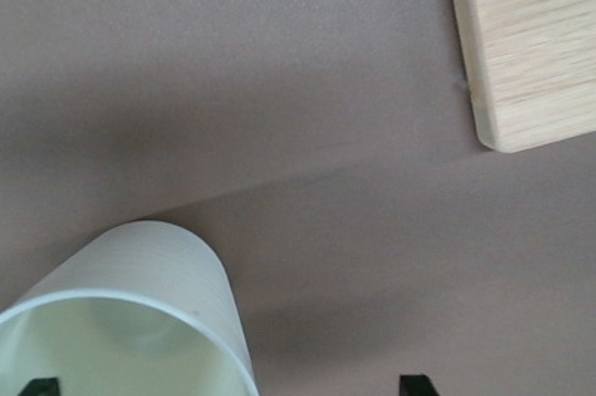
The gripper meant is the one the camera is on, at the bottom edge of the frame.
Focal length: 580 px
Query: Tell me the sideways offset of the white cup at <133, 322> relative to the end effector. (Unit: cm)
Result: Around 3.8 cm to the left.
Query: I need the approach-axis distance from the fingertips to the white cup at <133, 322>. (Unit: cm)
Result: About 4.9 cm.
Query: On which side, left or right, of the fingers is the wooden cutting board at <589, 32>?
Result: Right, I think.
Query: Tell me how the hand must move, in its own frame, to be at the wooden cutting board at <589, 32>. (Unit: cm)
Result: Move the gripper 11.4 cm to the right, 10.3 cm up and 3.0 cm forward.
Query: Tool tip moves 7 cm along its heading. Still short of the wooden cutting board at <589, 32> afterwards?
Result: No.
